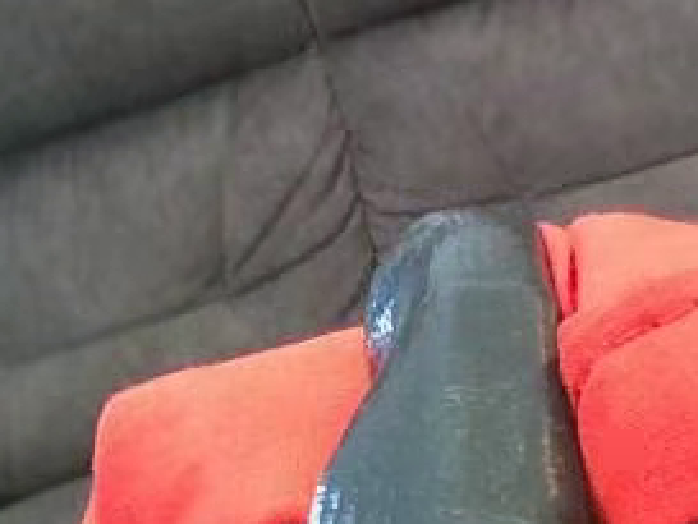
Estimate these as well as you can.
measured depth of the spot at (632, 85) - 0.837 m
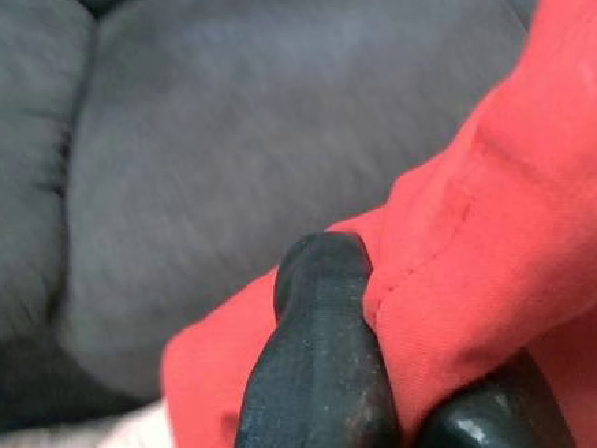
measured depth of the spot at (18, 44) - 0.620 m
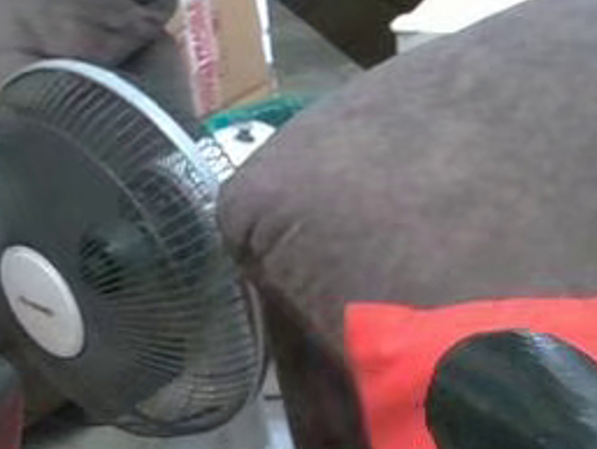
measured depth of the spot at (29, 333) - 0.768 m
